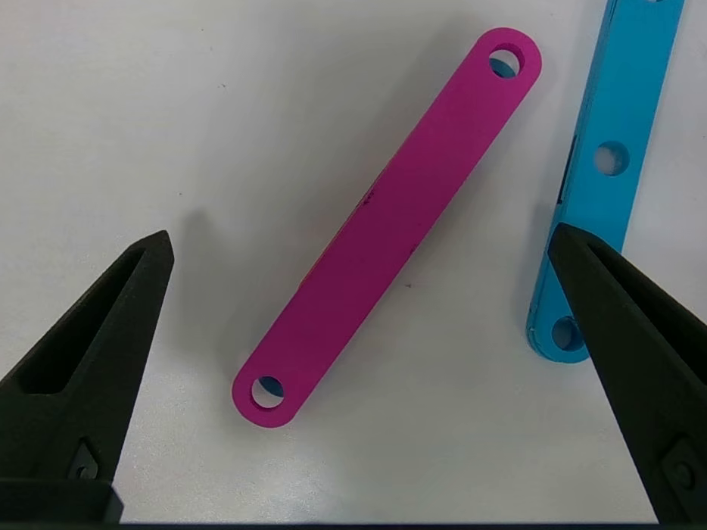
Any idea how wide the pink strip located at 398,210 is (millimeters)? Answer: 19 millimeters
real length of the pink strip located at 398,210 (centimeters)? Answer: 12.9 centimeters
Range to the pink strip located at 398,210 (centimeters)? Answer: 13.3 centimeters
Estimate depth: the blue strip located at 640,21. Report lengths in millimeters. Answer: 136 millimeters
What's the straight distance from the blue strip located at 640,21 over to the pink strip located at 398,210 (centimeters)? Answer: 8.6 centimeters
